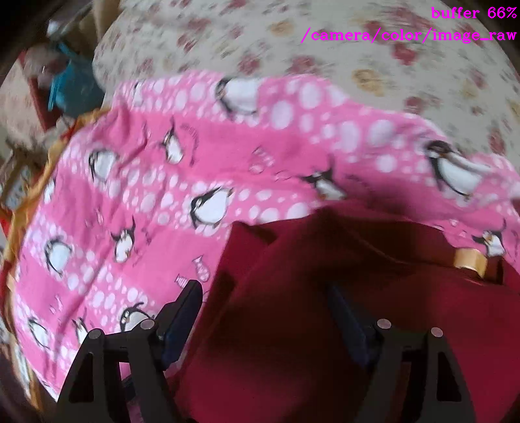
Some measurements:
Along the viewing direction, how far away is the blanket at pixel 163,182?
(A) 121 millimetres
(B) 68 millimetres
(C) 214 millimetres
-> C
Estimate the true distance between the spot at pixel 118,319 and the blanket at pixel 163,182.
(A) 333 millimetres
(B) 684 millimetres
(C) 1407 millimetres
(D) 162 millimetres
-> D
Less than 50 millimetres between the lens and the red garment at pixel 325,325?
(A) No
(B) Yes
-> A
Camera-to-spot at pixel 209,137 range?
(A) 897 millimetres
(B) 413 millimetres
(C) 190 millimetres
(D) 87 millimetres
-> C
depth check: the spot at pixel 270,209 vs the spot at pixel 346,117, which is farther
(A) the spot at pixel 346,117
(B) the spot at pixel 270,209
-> B
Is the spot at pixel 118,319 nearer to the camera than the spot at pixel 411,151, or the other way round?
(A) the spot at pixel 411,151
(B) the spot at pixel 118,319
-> A
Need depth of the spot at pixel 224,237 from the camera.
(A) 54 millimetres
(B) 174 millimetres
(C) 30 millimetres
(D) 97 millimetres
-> B
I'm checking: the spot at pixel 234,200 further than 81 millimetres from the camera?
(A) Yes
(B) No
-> A
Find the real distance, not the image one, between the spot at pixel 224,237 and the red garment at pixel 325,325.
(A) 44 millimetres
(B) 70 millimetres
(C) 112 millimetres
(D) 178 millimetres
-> C
